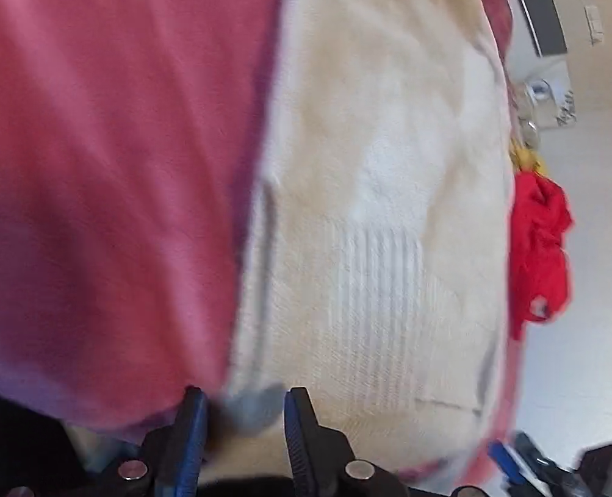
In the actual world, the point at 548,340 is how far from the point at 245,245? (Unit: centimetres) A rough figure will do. 169 cm.
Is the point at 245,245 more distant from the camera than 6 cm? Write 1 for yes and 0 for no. 1
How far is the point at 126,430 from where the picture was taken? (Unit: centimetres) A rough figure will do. 10 cm.
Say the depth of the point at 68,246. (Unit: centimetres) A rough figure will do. 8 cm.
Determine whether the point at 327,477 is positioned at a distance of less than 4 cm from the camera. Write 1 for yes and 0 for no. 0
